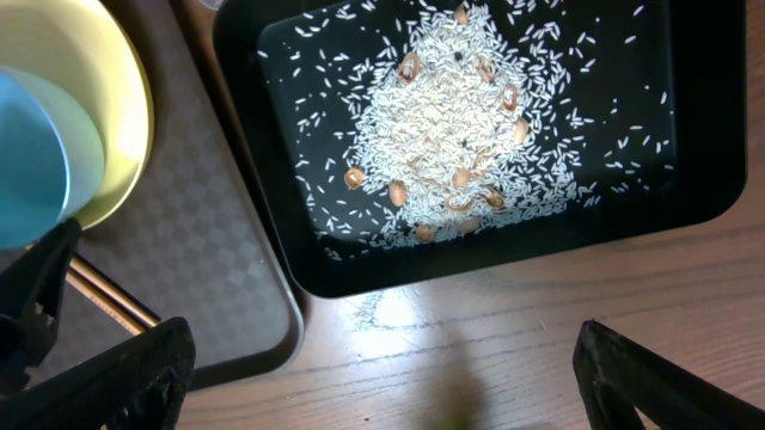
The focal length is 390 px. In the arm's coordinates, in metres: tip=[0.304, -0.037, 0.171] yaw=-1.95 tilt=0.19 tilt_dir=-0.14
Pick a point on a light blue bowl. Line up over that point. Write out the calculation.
Light blue bowl: pixel (46, 173)
Spot straight below the gripper: (392, 201)
Offset right in the image ≈ -0.240 m
Offset up in the image ≈ 0.019 m
Image right, in the arm's axes = (cos(yaw), sin(yaw)) = (cos(-1.95), sin(-1.95)) = (-0.370, -0.929)
Image up, in the arm's axes = (-sin(yaw), cos(yaw)) = (0.929, -0.370)
Move = offset right × image right + offset up × image up = -0.240 × (-0.370, -0.929) + 0.019 × (0.929, -0.370) = (0.106, 0.216) m
Target = tip + move = (0.304, -0.037) + (0.106, 0.216) = (0.410, 0.179) m
Distance to move = √(0.106² + 0.216²) = 0.241 m
Already lined up (within 0.02 m)? 0.241 ≥ 0.02, so no
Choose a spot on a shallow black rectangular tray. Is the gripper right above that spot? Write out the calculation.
Shallow black rectangular tray: pixel (702, 71)
Spot straight below the gripper: (392, 201)
Offset right in the image ≈ 0.178 m
Offset up in the image ≈ 0.084 m
Image right, in the arm's axes = (cos(yaw), sin(yaw)) = (cos(-1.95), sin(-1.95)) = (-0.370, -0.929)
Image up, in the arm's axes = (-sin(yaw), cos(yaw)) = (0.929, -0.370)
Move = offset right × image right + offset up × image up = 0.178 × (-0.370, -0.929) + 0.084 × (0.929, -0.370) = (0.012, -0.196) m
Target = tip + move = (0.304, -0.037) + (0.012, -0.196) = (0.316, -0.233) m
Distance to move = √(0.012² + (-0.196)²) = 0.196 m
Lined up (within 0.02 m)? 0.196 ≥ 0.02, so no
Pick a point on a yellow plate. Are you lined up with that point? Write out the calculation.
Yellow plate: pixel (65, 42)
Spot straight below the gripper: (392, 201)
Offset right in the image ≈ -0.216 m
Offset up in the image ≈ 0.105 m
Image right, in the arm's axes = (cos(yaw), sin(yaw)) = (cos(-1.95), sin(-1.95)) = (-0.370, -0.929)
Image up, in the arm's axes = (-sin(yaw), cos(yaw)) = (0.929, -0.370)
Move = offset right × image right + offset up × image up = -0.216 × (-0.370, -0.929) + 0.105 × (0.929, -0.370) = (0.177, 0.162) m
Target = tip + move = (0.304, -0.037) + (0.177, 0.162) = (0.481, 0.125) m
Distance to move = √(0.177² + 0.162²) = 0.240 m
Lined up (within 0.02 m)? 0.240 ≥ 0.02, so no
